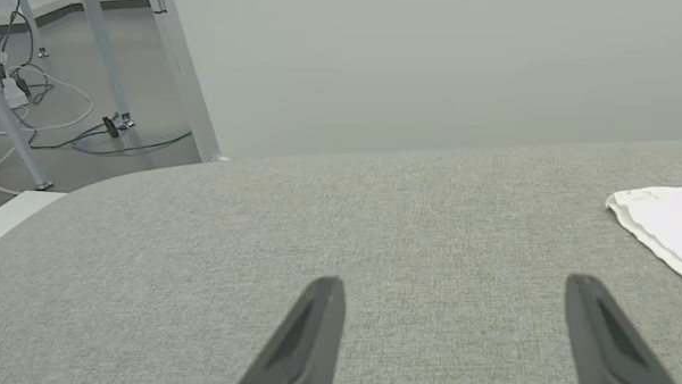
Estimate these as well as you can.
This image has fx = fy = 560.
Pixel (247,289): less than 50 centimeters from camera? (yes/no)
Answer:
Yes
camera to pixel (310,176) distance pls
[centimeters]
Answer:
Depth: 41.1 centimeters.
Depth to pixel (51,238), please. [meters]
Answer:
0.399 meters, roughly.
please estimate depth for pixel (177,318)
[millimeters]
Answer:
Approximately 284 millimeters.
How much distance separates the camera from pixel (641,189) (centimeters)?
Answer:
It's 31.9 centimeters away.
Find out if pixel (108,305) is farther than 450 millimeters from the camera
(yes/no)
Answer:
No
